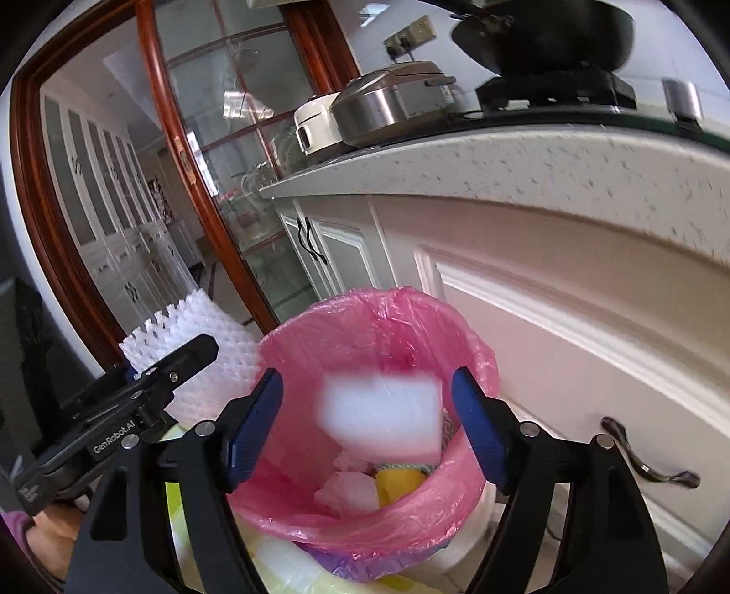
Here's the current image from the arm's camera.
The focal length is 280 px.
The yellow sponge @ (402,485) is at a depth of 23.1 centimetres.
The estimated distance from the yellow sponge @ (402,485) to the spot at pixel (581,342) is 20.4 centimetres.
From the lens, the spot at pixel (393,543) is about 10.8 centimetres away.
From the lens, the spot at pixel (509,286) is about 21.2 centimetres away.
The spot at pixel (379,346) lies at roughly 31.7 centimetres from the camera.
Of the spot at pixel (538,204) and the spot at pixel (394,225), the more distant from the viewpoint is the spot at pixel (394,225).
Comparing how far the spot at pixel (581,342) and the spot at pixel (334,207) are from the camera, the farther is the spot at pixel (334,207).
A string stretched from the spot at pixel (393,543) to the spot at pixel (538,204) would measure 19.1 centimetres.
